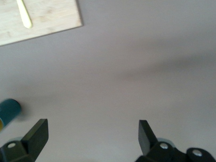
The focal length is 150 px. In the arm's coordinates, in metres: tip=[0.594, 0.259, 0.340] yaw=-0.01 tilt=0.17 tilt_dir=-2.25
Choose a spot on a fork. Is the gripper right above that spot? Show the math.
Fork: pixel (20, 0)
Going straight down, the gripper lands at: (112, 59)
Offset right in the image ~ -0.266 m
Offset up in the image ~ 0.177 m
Image right, in the arm's axes = (cos(yaw), sin(yaw)) = (cos(-0.01), sin(-0.01)) = (1.000, -0.010)
Image up, in the arm's axes = (-sin(yaw), cos(yaw)) = (0.010, 1.000)
Move = offset right * image right + offset up * image up = -0.266 * (1.000, -0.010) + 0.177 * (0.010, 1.000) = (-0.264, 0.180) m
Target = tip + move = (0.594, 0.259) + (-0.264, 0.180) = (0.330, 0.439) m
Distance to move = sqrt((-0.264)**2 + 0.180**2) = 0.320 m
Lined up (within 0.02 m)? 0.320 >= 0.02, so no
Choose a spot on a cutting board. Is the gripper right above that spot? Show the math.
Cutting board: pixel (33, 8)
Going straight down, the gripper lands at: (112, 59)
Offset right in the image ~ -0.233 m
Offset up in the image ~ 0.156 m
Image right, in the arm's axes = (cos(yaw), sin(yaw)) = (cos(-0.01), sin(-0.01)) = (1.000, -0.010)
Image up, in the arm's axes = (-sin(yaw), cos(yaw)) = (0.010, 1.000)
Move = offset right * image right + offset up * image up = -0.233 * (1.000, -0.010) + 0.156 * (0.010, 1.000) = (-0.231, 0.158) m
Target = tip + move = (0.594, 0.259) + (-0.231, 0.158) = (0.363, 0.417) m
Distance to move = sqrt((-0.231)**2 + 0.158**2) = 0.280 m
Lined up (within 0.02 m)? 0.280 >= 0.02, so no
